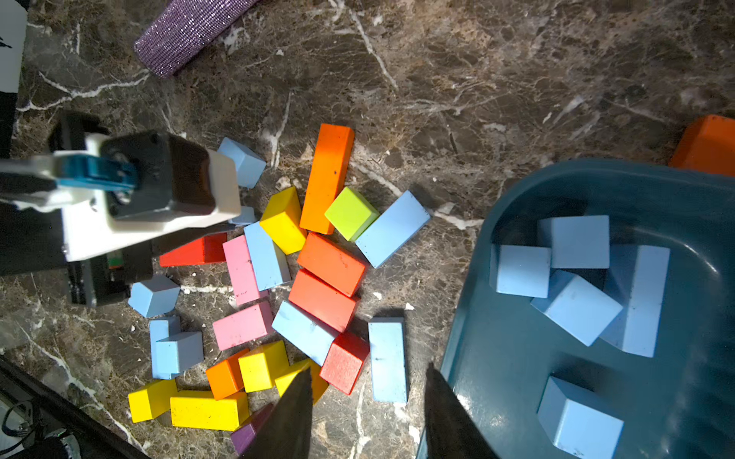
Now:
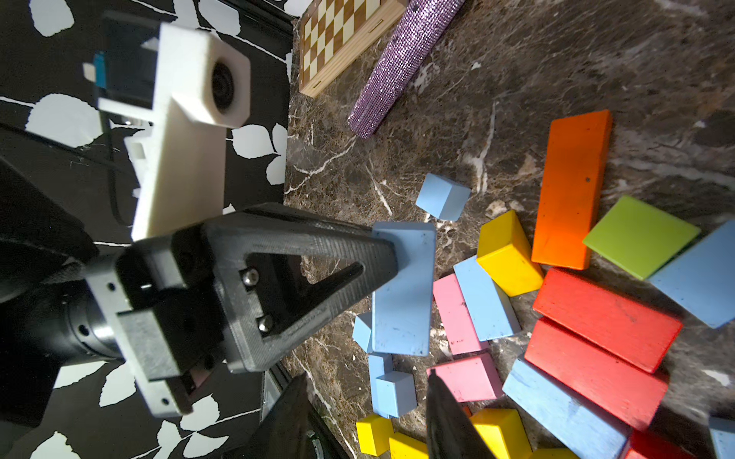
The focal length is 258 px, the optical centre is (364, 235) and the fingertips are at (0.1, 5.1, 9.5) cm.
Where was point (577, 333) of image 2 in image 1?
[319, 277]
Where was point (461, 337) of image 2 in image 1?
[244, 289]
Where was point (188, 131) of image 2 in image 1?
out of view
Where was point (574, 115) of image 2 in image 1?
[334, 124]
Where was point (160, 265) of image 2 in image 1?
out of view
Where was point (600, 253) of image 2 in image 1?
[332, 223]
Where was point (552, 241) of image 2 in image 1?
[312, 213]
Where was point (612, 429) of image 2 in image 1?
[329, 335]
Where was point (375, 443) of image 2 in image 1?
[151, 406]
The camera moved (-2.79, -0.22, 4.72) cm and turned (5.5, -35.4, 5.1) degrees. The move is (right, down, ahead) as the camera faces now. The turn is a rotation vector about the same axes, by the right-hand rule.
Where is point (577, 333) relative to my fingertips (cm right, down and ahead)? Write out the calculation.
Match in image 1: (319, 277)
Lens distortion: small
Corrected for the turn = (319, 277) rotated by (-5.5, 35.4, -5.1) degrees = (494, 306)
Parallax in x = 494 - 577 = -83 px
Pixels from centre = 494 - 364 = 130 px
Depth = (focal length × move right - pixels from centre × move ahead) / parallax = (258 × (-2.79) - 130 × 4.72) / (-83) = (-719.82 - 613.6) / (-83) = -1333.42 / (-83) = 16.1 cm
Right of the camera ≈ 13.4 cm
Down from the camera ≈ 5.7 cm
Offset = (right, down, depth) - fingertips = (13.4, 5.7, 16.1) - (0.1, 5.1, 9.5) = (13.3, 0.6, 6.6) cm
Would the fingertips close on that exact spot? no
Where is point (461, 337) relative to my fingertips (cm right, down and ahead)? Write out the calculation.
Match in image 1: (244, 289)
Lens distortion: small
Corrected for the turn = (244, 289) rotated by (-5.5, 35.4, -5.1) degrees = (417, 314)
Parallax in x = 417 - 461 = -44 px
Pixels from centre = 417 - 364 = 53 px
Depth = (focal length × move right - pixels from centre × move ahead) / parallax = (258 × (-2.79) - 53 × 4.72) / (-44) = (-719.82 - 250.16) / (-44) = -969.98 / (-44) = 22.0 cm
Right of the camera ≈ 8.3 cm
Down from the camera ≈ 8.1 cm
Offset = (right, down, depth) - fingertips = (8.3, 8.1, 22.0) - (0.1, 5.1, 9.5) = (8.2, 3.0, 12.5) cm
Would the fingertips close on that exact spot? no
